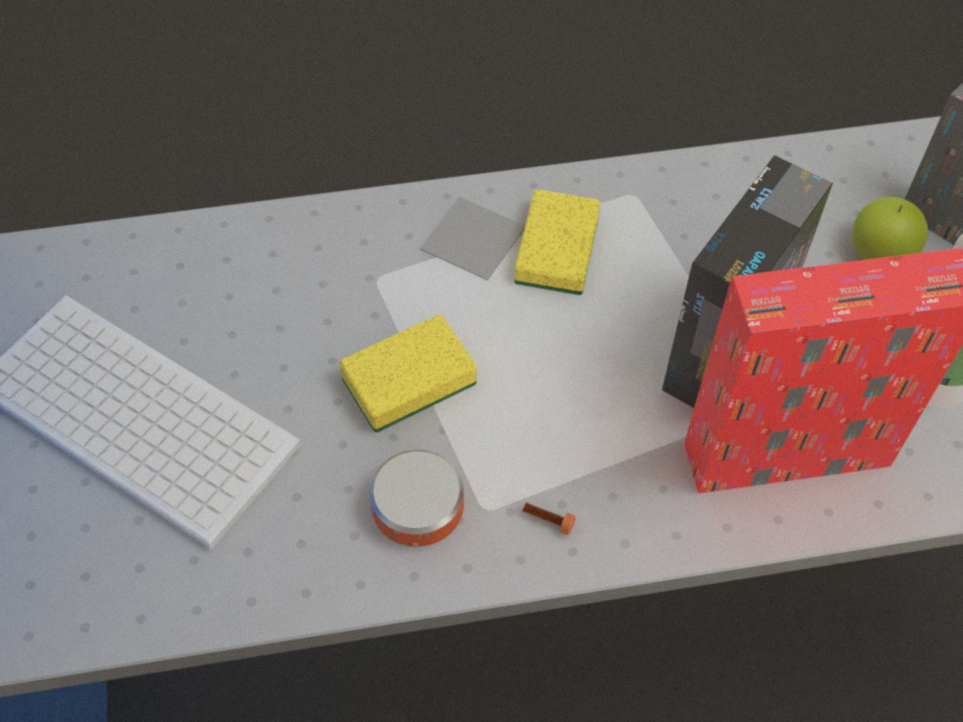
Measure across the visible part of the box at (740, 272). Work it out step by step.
Physical size ~ 22.5 cm
Edges: (666, 371), (815, 175)
Size in the image = sqrt((815 - 666)**2 + (371 - 175)**2) = 246 px
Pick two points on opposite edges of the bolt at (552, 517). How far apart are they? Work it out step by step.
Physical size ~ 4.9 cm
Edges: (524, 506), (573, 526)
Size in the image = sqrt((573 - 524)**2 + (526 - 506)**2) = 53 px
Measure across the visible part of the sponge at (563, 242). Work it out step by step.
Physical size ~ 7.2 cm
Edges: (523, 234), (591, 249)
Size in the image = sqrt((591 - 523)**2 + (249 - 234)**2) = 70 px
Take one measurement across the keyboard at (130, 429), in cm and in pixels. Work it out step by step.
Physical size ~ 13.2 cm
Edges: (100, 475), (175, 363)
Size in the image = sqrt((175 - 100)**2 + (475 - 363)**2) = 135 px
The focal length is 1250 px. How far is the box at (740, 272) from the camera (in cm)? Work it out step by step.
Distance from the camera = focal length * physical size / size in the image = 1250 * 22.5 / 246 = 114.3 cm
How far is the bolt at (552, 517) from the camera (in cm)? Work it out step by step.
Distance from the camera = focal length * physical size / size in the image = 1250 * 4.9 / 53 = 115.6 cm
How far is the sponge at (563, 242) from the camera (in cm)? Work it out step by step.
Distance from the camera = focal length * physical size / size in the image = 1250 * 7.2 / 70 = 128.6 cm
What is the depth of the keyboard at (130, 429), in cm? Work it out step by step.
Distance from the camera = focal length * physical size / size in the image = 1250 * 13.2 / 135 = 122.2 cm
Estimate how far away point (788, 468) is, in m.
1.14
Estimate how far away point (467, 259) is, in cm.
130.2
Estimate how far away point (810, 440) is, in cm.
110.0
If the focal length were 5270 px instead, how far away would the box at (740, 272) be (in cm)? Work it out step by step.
Distance from the camera = focal length * physical size / size in the image = 5270 * 22.5 / 246 = 482.0 cm
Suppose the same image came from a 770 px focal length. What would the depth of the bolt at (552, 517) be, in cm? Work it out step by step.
Distance from the camera = focal length * physical size / size in the image = 770 * 4.9 / 53 = 71.2 cm
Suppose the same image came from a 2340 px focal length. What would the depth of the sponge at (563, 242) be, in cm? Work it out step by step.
Distance from the camera = focal length * physical size / size in the image = 2340 * 7.2 / 70 = 240.7 cm
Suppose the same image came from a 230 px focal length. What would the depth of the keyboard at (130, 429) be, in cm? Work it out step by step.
Distance from the camera = focal length * physical size / size in the image = 230 * 13.2 / 135 = 22.5 cm
